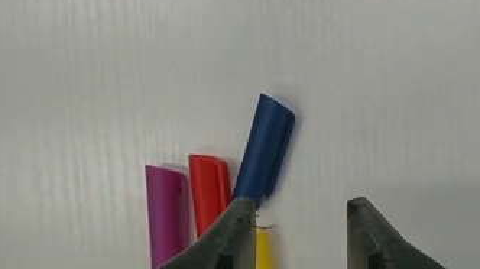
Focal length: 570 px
Query: Tell me whether the red cap seen at [210, 174] is left or right of the end effector.
Result: Left!
Query: Follow the gripper's pointing line: does it get within 4 centimeters of the blue cap seen at [273, 120]?
Result: yep
Query: Estimate the camera's range to the magenta cap seen at [168, 185]. In centimetres, please.
Result: About 21.0 centimeters from the camera.
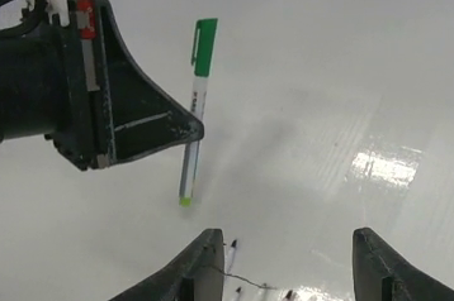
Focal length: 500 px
Query: Tell me whether the green cap seen at [204, 27] is left or right of the end effector.
Result: Left!
Query: Estimate the camera's range to the green cap seen at [204, 27]. In centimetres, please.
Result: About 34.4 centimeters from the camera.
